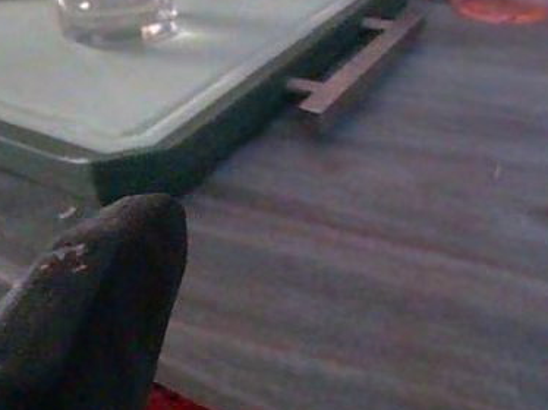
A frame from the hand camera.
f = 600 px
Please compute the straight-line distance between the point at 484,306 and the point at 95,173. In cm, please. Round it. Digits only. 14
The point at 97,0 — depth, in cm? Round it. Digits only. 29
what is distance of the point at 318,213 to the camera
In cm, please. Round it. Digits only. 22
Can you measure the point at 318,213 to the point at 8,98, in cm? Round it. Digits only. 14
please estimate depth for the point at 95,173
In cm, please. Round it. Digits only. 22
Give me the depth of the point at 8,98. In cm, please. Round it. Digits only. 26
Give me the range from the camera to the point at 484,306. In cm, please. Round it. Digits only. 18
